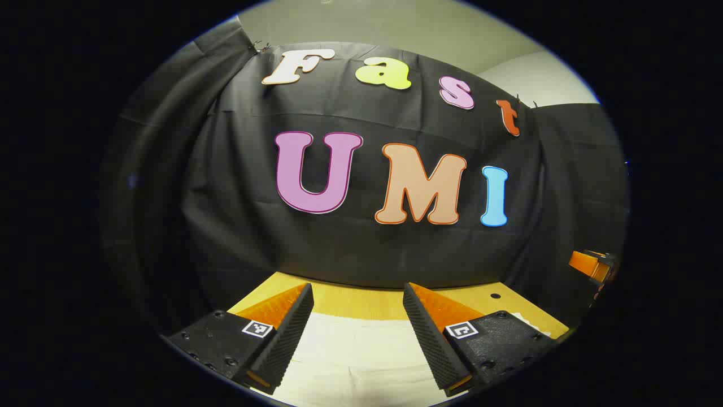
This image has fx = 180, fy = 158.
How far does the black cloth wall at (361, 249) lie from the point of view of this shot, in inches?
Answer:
Estimated at 24.1 in.
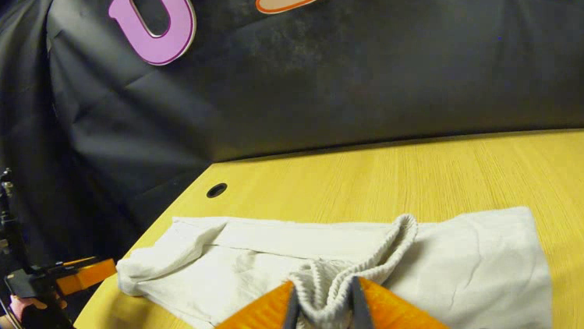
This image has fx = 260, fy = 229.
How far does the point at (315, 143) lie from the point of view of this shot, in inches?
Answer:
Estimated at 19.4 in.
